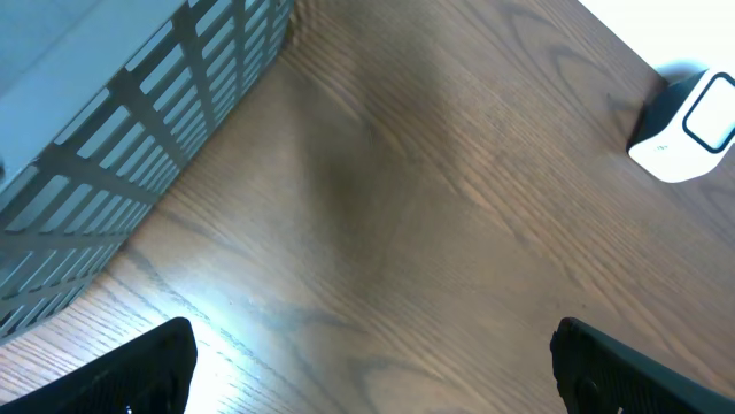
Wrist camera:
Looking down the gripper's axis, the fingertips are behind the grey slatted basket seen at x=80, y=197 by ten centimetres.
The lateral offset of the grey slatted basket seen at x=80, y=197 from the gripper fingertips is fourteen centimetres to the left.
